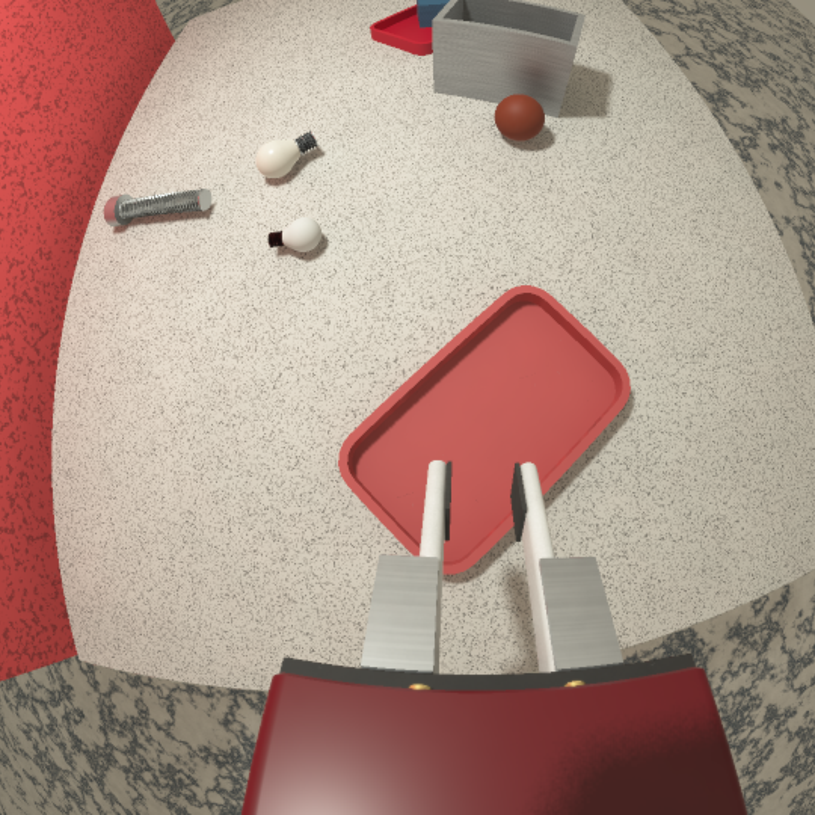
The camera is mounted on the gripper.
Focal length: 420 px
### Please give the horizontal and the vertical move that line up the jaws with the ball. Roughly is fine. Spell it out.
Four centimetres to the right and sixteen centimetres up

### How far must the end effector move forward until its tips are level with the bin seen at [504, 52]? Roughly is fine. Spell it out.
Twenty-six centimetres

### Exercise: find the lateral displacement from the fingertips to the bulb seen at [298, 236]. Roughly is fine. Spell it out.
Twelve centimetres to the left

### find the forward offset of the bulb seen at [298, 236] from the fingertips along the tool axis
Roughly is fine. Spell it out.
Sixteen centimetres

